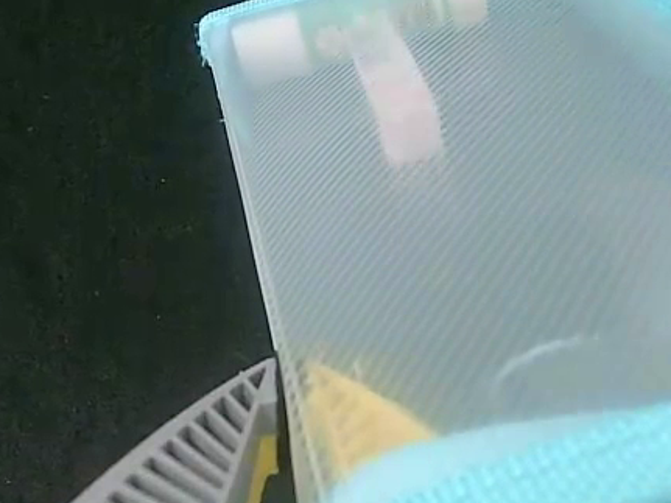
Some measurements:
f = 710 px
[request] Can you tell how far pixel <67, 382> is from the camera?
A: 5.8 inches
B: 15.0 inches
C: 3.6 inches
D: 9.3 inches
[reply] D
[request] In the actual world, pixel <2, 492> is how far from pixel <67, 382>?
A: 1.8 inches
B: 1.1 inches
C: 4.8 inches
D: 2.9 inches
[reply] A
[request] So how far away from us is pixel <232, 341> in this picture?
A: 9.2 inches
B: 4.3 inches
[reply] A
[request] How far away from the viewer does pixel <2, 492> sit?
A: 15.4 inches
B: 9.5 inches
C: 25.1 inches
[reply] B
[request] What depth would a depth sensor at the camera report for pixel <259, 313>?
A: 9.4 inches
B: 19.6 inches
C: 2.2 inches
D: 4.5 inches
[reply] A
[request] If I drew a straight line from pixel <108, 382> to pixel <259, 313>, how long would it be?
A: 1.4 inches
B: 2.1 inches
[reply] B
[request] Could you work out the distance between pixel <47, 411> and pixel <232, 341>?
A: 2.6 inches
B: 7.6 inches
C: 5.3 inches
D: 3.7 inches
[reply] A
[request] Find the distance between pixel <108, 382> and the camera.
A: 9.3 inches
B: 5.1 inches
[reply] A
